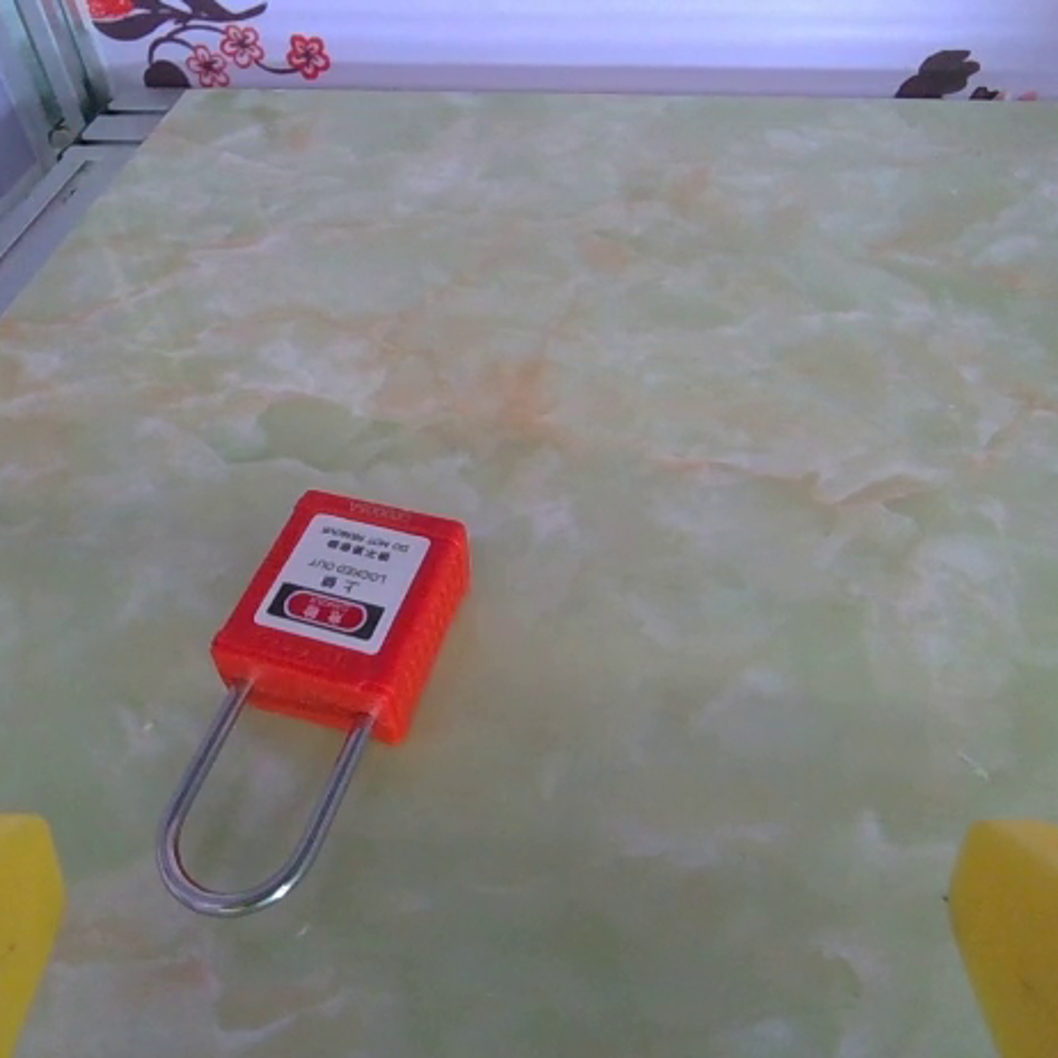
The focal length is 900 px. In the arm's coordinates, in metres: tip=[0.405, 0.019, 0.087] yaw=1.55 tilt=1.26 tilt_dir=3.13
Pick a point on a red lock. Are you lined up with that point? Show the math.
Red lock: at (344, 612)
Spot straight below the gripper: (517, 1006)
Offset right in the image ≈ -0.034 m
Offset up in the image ≈ 0.065 m
Image right, in the arm's axes = (cos(yaw), sin(yaw)) = (cos(1.55), sin(1.55)) = (0.021, 1.000)
Image up, in the arm's axes = (-sin(yaw), cos(yaw)) = (-1.000, 0.021)
Move = offset right · image right + offset up · image up = -0.034 · (0.021, 1.000) + 0.065 · (-1.000, 0.021) = (-0.066, -0.033) m
Target = tip + move = (0.405, 0.019) + (-0.066, -0.033) = (0.339, -0.014) m
Distance to move = √((-0.066)² + (-0.033)²) = 0.074 m
Lined up (within 0.02 m)? 0.074 ≥ 0.02, so no
